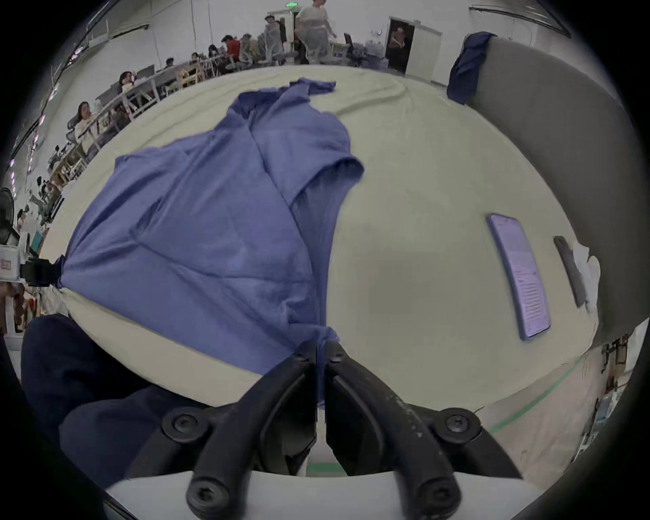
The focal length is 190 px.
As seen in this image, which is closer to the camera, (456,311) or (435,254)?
(456,311)

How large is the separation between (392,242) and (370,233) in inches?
0.82

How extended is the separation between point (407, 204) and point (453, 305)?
0.110 metres

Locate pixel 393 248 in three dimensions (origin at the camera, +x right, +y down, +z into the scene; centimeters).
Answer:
(5.9, -1.0, 15.9)

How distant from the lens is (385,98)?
37.2 cm

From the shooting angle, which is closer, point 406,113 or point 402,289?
point 402,289

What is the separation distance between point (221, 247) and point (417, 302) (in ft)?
0.735

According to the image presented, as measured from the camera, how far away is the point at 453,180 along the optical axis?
0.698 feet

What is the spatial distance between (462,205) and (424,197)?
0.188ft

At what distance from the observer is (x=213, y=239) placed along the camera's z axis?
223 millimetres

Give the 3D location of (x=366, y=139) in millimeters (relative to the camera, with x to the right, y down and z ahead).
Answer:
(61, -177, 243)

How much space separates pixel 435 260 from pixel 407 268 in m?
0.032

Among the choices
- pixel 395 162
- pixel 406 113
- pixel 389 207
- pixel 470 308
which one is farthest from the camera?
pixel 406 113

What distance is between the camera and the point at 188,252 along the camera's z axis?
0.218 m

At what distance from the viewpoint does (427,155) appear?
236 mm

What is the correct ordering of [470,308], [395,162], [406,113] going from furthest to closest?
[406,113] > [395,162] > [470,308]

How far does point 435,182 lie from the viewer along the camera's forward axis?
20.6 centimetres

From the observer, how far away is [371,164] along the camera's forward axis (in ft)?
0.700

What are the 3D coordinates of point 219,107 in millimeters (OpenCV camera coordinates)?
(-266, -384, 333)

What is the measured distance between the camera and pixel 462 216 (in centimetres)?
18.2

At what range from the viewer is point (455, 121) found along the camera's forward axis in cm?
36.1

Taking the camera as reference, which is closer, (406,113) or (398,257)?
(398,257)

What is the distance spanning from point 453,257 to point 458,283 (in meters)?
0.027
